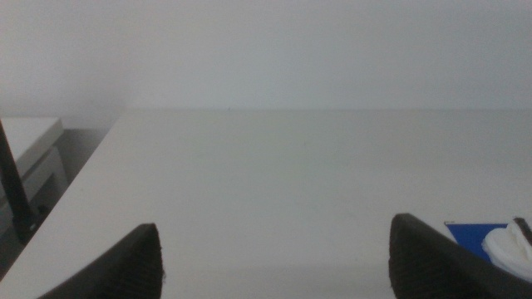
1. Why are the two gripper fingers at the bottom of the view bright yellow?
The gripper fingers are not yellow; they are dark, nearly black.
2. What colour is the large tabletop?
White or light grey
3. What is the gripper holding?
Nothing
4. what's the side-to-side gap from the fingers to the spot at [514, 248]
Looks like 220 millimeters to the right.
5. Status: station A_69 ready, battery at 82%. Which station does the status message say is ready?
A_69
